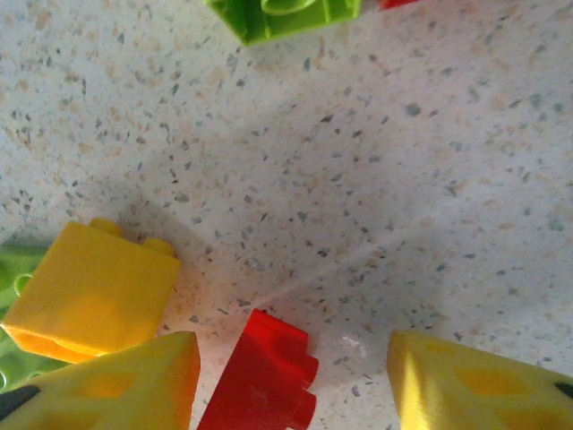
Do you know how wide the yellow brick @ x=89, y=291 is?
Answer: 32 millimetres
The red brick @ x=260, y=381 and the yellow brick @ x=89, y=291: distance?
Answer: 47 millimetres
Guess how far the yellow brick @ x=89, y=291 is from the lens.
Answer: 86 millimetres
